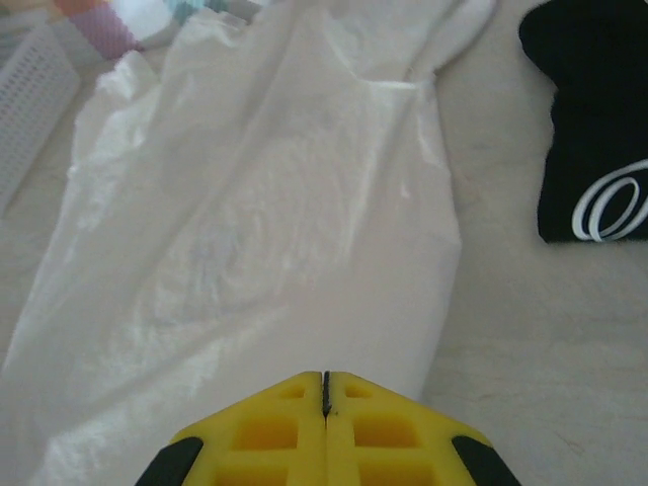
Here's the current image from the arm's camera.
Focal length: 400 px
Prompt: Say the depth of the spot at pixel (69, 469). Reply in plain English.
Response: Relative to the camera, the spot at pixel (69, 469) sits at a depth of 32.9 cm.

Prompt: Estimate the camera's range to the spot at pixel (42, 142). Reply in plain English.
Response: The camera is separated from the spot at pixel (42, 142) by 58.9 cm.

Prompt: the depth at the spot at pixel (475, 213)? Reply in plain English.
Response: The distance from the camera to the spot at pixel (475, 213) is 31.0 cm.

